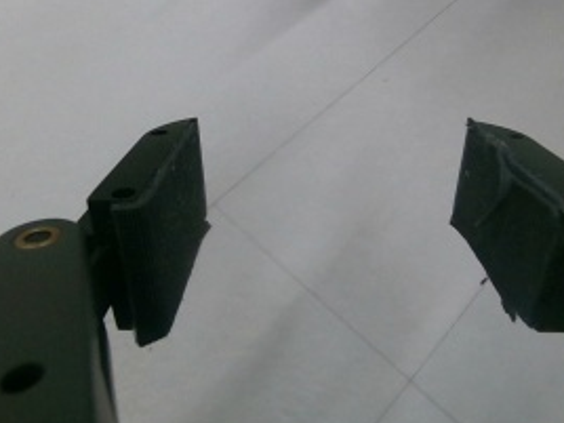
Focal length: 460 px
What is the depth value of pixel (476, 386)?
The camera is 13.8 cm from pixel (476, 386).
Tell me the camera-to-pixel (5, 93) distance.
Somewhere near 21.8 cm.
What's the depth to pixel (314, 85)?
Looks like 20.4 cm.
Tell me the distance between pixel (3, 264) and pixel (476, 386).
Somewhere around 13.0 cm.
